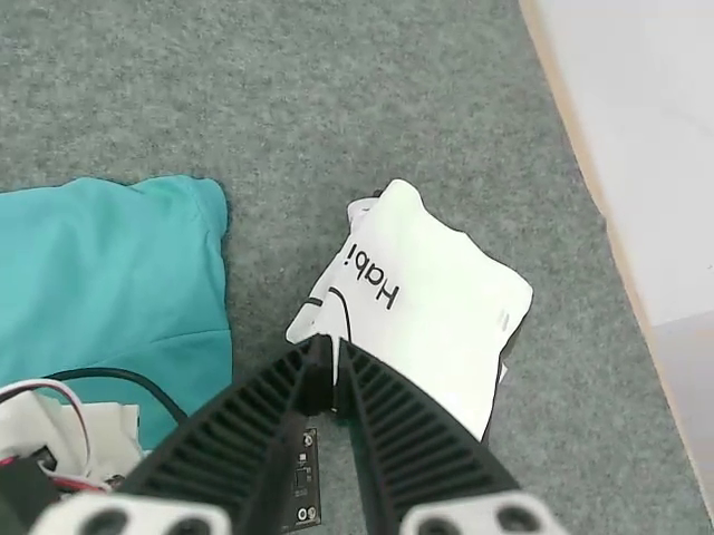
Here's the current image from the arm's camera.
### Give the depth of the folded white shirt at x=434, y=301 relative to the camera. Use a full sentence.
The distance between the lens and the folded white shirt at x=434, y=301 is 0.357 metres.

### Give the depth of the spot at x=87, y=216 relative to the camera. Use a full sentence.
The distance between the lens and the spot at x=87, y=216 is 0.323 metres.

### Give the depth of the spot at x=619, y=375 relative to the camera. Use a full sentence.
The distance between the lens and the spot at x=619, y=375 is 0.443 metres.

### Give the depth of the spot at x=264, y=319 relative to the camera. Use a full sentence.
The distance between the lens and the spot at x=264, y=319 is 0.355 metres.

